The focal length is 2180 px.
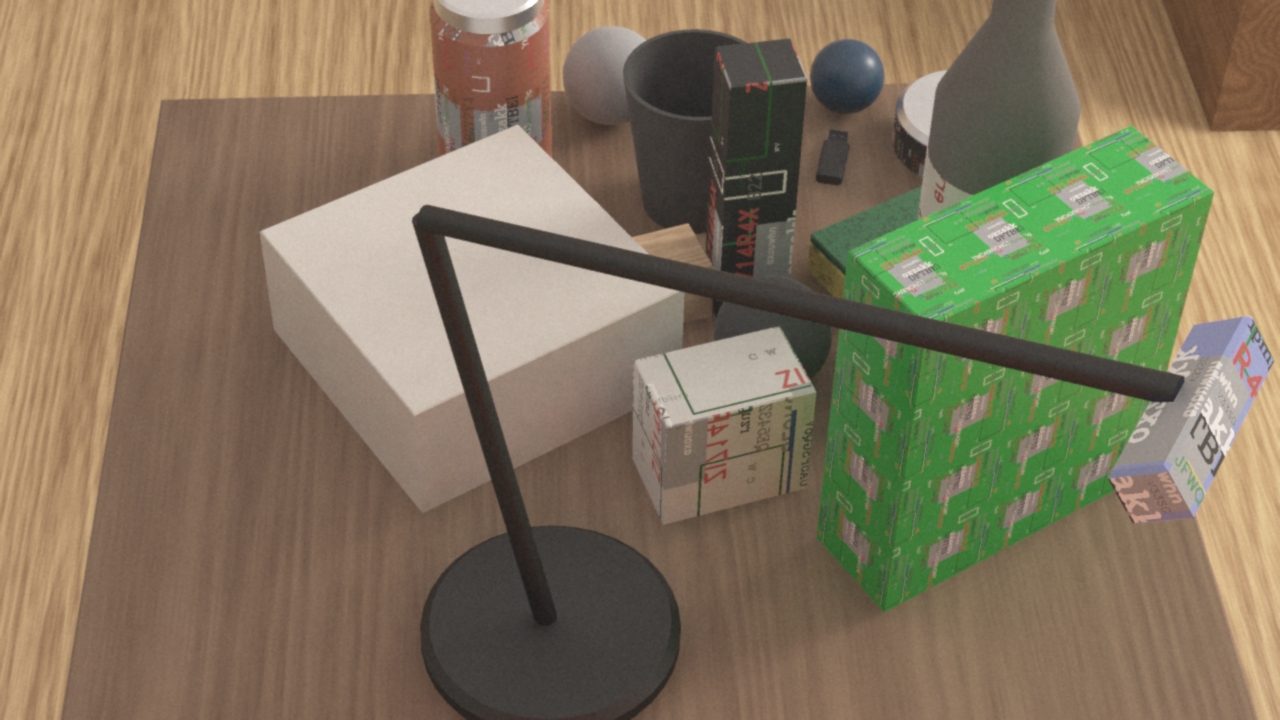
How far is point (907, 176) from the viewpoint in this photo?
1385 millimetres

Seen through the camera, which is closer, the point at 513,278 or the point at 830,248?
the point at 513,278

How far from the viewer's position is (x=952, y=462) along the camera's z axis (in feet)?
3.541

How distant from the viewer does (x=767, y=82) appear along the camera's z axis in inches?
45.96

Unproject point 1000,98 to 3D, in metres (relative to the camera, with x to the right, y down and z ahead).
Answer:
(0.183, -0.133, 1.108)

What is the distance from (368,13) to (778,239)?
1548 mm

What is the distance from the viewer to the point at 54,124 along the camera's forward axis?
2.538m

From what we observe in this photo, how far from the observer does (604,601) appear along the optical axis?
1118mm

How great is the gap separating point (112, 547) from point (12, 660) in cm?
90.1

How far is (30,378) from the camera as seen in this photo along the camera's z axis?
2.249 metres

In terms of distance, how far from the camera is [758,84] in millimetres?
1167

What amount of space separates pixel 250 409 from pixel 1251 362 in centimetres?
61.6

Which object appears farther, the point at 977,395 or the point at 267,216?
the point at 267,216

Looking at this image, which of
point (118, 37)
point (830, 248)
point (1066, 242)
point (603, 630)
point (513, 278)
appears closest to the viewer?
point (1066, 242)

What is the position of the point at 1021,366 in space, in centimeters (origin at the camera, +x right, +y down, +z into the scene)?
(14.3, 0.2, 82.0)

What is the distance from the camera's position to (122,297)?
233.5cm

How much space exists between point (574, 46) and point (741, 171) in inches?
8.97

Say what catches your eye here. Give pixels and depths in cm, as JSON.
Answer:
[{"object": "box", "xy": [990, 432], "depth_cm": 108.2}]
